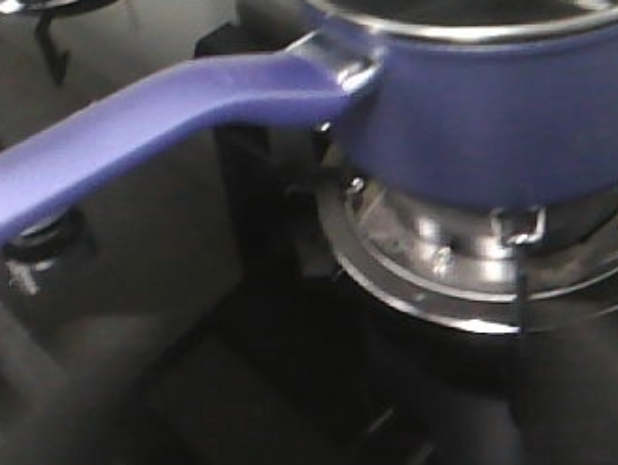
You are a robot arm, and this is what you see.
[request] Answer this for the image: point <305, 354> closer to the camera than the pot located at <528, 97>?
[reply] no
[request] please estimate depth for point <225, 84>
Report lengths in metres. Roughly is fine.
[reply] It's about 0.29m away.
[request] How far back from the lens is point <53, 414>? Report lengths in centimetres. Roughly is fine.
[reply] Around 14cm.
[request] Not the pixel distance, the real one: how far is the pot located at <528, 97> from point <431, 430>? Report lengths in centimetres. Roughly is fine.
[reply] About 14cm.
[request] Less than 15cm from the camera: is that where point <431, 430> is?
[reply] no
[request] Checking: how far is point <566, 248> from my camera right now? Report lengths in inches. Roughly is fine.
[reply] It's about 16in away.
